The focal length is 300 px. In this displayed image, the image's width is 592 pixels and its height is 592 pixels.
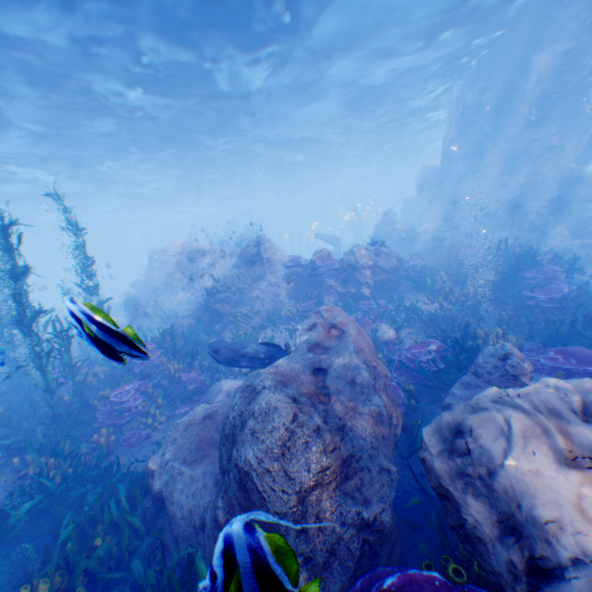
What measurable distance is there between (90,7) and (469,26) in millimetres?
16553

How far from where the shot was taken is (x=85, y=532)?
5.29 metres

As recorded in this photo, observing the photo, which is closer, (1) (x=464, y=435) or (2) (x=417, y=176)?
(1) (x=464, y=435)

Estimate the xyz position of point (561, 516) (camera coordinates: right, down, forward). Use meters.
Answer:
(2.12, 1.76, 2.36)

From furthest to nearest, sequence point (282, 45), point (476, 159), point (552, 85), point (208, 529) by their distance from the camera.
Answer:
point (476, 159), point (552, 85), point (282, 45), point (208, 529)

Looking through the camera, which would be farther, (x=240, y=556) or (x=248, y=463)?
(x=248, y=463)

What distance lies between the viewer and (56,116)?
15734 mm

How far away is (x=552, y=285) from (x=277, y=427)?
1047 centimetres

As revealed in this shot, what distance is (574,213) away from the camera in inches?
628

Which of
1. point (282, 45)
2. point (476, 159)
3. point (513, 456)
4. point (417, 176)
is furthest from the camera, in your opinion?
point (417, 176)

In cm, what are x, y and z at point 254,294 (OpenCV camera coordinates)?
(-192, -6, 1378)

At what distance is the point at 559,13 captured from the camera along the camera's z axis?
14.1 meters

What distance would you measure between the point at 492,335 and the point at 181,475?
8126mm

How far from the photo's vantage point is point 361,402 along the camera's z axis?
5082 millimetres

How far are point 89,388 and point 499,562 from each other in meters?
12.0

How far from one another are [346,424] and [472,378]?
314cm

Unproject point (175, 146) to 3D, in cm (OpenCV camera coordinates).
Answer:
(-932, -1153, 2284)

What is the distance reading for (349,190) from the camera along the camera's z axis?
56688 mm

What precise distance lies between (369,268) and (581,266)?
8.65m

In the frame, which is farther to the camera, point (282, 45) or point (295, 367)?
point (282, 45)

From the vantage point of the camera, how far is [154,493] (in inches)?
220

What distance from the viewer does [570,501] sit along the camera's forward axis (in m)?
2.40

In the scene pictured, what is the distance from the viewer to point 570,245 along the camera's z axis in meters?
15.1
